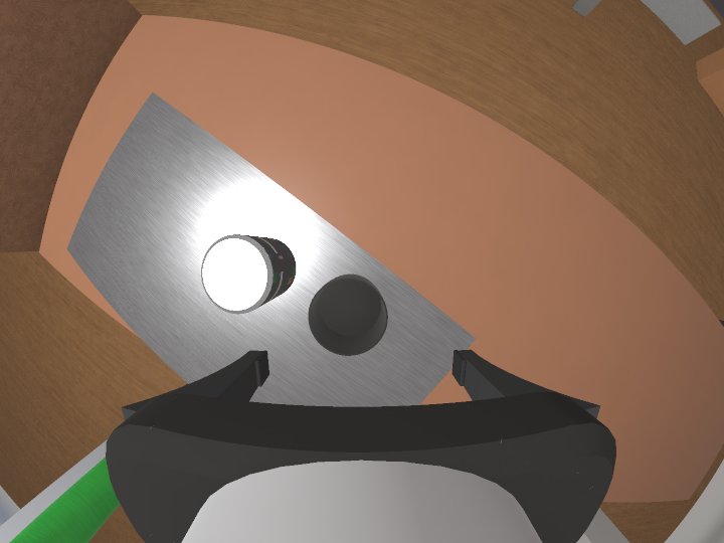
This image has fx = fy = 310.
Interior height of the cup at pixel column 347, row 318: 0.063 meters
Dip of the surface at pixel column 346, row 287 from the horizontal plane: 0 deg
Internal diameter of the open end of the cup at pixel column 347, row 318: 0.076 meters
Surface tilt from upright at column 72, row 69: 0 deg
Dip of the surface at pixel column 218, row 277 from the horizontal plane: 0 deg
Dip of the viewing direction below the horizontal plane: 86 deg
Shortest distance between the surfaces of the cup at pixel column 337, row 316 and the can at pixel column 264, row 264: 0.035 meters
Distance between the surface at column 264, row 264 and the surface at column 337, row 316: 0.134 meters
